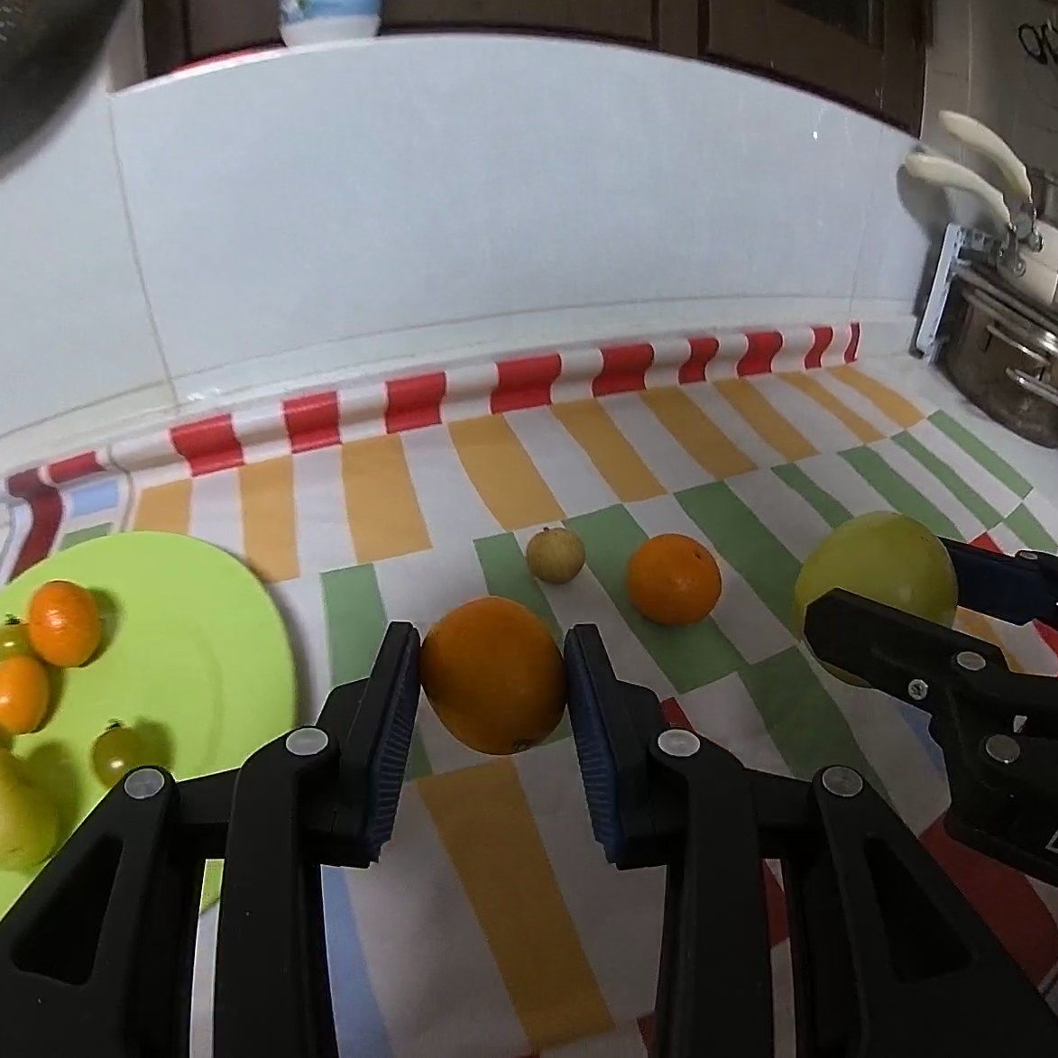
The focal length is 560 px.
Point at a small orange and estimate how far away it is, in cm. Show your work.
Pixel: (676, 584)
Edge pixels: (674, 533), (674, 624)
Span in the image = 624 − 533 = 91 px
Physical span ≈ 3.9 cm
Distance = focal length × physical span ÷ span in the image = 560 × 3.9 ÷ 91 = 24.0 cm
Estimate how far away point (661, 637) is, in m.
0.23
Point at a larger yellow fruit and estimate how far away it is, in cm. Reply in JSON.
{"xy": [886, 559], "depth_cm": 11.6}
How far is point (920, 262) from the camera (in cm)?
43.8
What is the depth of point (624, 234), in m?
0.34
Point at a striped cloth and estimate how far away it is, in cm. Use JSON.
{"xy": [490, 933], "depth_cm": 13.9}
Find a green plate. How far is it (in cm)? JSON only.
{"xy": [194, 665], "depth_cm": 21.1}
